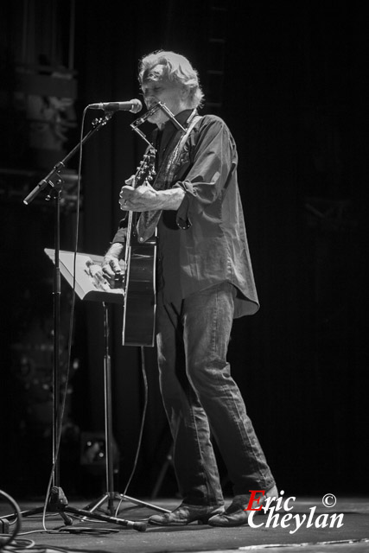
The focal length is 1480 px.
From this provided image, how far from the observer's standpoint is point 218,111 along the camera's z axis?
8098mm

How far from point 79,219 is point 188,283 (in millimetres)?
2993

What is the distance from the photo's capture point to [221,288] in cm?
486

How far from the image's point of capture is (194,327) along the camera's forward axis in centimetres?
478

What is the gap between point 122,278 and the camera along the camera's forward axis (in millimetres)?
5184

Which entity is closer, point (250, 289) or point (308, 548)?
point (308, 548)

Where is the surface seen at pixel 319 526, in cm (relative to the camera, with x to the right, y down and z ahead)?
(43, 79, 470)

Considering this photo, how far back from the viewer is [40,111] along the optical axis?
7745 mm

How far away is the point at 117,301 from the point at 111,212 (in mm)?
2376

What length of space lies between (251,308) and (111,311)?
2.56 metres

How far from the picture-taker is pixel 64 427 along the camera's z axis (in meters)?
7.41

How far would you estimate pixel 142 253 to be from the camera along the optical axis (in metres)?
5.01

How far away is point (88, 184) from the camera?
7668mm

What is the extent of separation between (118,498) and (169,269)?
1.26 meters

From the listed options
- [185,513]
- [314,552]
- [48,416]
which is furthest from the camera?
[48,416]

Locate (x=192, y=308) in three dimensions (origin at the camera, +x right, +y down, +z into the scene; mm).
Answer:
(25, 106, 4838)

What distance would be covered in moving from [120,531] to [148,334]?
661 mm

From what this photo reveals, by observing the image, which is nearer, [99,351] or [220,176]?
[220,176]

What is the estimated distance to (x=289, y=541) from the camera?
13.3 ft

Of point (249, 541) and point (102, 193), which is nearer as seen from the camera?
point (249, 541)

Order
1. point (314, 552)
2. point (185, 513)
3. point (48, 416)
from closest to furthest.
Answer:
point (314, 552)
point (185, 513)
point (48, 416)

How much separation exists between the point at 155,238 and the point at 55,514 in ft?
4.08

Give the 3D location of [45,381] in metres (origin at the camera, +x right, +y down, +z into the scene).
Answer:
(-0.70, 0.53, 7.51)
